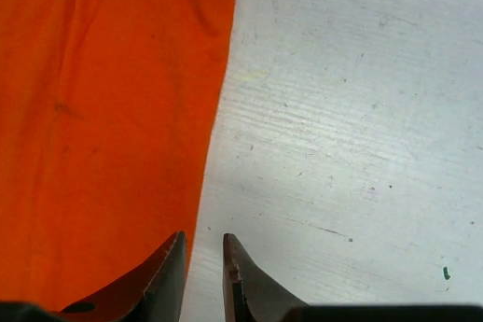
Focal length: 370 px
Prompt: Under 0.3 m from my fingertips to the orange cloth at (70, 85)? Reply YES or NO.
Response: YES

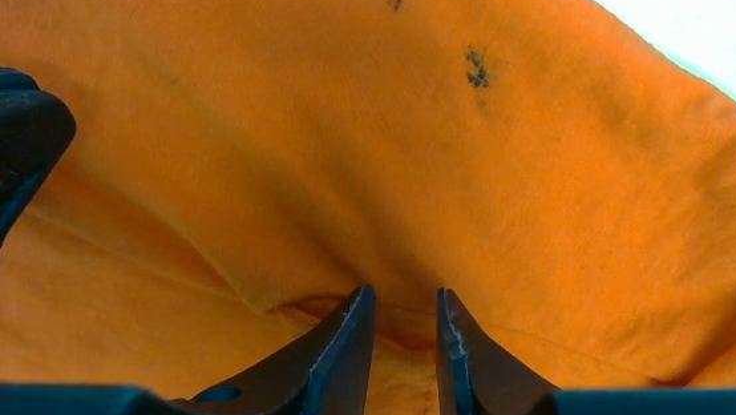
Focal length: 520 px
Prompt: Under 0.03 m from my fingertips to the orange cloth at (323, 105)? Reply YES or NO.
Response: NO

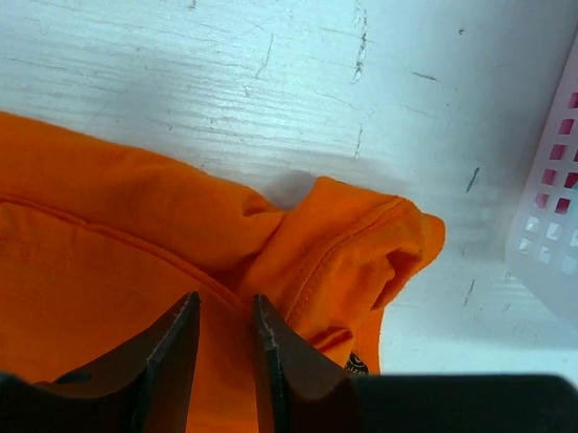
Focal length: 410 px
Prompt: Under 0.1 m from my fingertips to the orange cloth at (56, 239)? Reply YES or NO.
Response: YES

